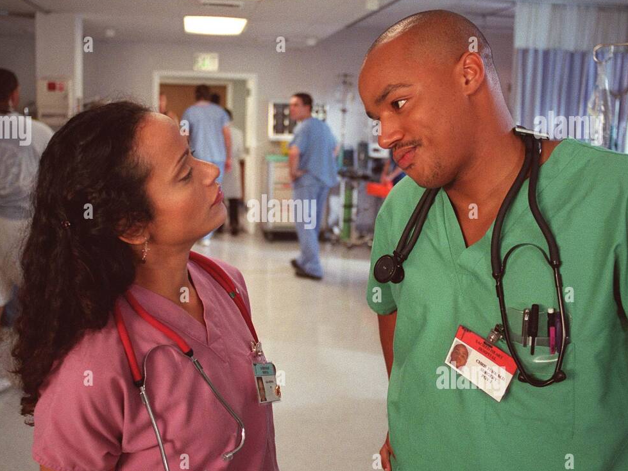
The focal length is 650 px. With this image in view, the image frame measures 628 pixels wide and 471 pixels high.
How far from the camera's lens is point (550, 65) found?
6.18 meters

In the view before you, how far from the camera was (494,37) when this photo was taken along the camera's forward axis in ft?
29.0

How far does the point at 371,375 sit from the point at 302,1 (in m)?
3.52

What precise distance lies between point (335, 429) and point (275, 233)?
5591mm

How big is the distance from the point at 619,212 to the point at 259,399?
0.68m

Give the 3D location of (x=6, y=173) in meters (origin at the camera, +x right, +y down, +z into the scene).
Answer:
(-1.56, -0.31, 3.22)

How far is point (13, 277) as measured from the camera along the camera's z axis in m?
1.24

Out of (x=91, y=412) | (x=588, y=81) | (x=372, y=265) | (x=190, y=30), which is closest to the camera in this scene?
(x=91, y=412)

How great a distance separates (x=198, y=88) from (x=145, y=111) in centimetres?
639

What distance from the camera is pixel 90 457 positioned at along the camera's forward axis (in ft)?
3.16

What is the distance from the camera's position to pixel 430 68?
1075mm

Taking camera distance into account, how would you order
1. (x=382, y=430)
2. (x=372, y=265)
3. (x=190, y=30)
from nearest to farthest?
(x=372, y=265)
(x=382, y=430)
(x=190, y=30)

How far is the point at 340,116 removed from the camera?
8904 millimetres

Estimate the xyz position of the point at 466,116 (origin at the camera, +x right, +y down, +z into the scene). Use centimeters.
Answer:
(25, -20, 110)

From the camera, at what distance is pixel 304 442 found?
9.35ft

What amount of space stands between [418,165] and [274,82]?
813 centimetres

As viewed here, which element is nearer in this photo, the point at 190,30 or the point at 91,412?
the point at 91,412

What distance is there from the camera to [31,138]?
3274 mm

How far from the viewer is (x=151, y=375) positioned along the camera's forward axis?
3.42ft

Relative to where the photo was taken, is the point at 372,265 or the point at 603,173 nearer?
the point at 603,173

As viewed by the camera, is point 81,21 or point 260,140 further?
point 260,140

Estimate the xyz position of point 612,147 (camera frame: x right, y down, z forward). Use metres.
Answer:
(1.61, -0.47, 3.60)

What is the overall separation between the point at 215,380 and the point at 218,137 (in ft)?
20.7
